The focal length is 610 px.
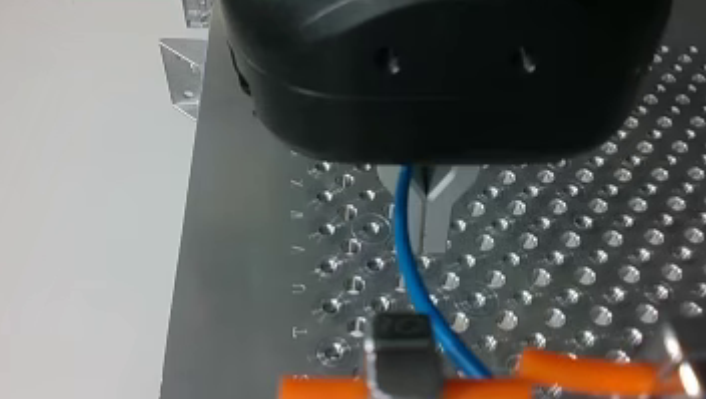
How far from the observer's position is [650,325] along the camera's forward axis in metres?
0.245

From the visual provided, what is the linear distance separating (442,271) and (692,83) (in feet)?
0.716

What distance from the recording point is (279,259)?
0.855 ft

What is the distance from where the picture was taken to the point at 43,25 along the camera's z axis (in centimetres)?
43.4

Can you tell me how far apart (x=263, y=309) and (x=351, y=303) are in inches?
1.39

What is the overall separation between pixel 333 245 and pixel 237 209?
0.048 m

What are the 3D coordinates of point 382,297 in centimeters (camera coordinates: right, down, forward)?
(1.2, 4.0, 24.9)

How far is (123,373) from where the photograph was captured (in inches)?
10.31

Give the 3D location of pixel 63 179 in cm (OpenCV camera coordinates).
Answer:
(-15.5, -1.1, 33.5)

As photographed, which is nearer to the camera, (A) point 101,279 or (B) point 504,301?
(B) point 504,301

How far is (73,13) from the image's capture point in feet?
1.465

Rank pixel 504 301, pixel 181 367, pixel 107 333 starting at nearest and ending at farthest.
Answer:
pixel 181 367, pixel 504 301, pixel 107 333

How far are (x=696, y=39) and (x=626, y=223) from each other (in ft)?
0.604

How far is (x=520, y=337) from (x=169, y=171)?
211 mm

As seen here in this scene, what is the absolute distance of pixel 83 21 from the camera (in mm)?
442

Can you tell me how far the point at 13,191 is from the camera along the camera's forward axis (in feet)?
1.077

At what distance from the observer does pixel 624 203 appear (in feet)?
0.953

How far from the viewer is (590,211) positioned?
0.286 m

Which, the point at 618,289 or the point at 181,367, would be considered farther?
the point at 618,289

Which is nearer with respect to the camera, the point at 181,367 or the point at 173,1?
the point at 181,367

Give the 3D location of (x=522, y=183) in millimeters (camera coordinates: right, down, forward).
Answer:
(83, -8, 297)

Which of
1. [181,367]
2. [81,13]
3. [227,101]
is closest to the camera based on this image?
[181,367]

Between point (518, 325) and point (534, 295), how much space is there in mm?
17
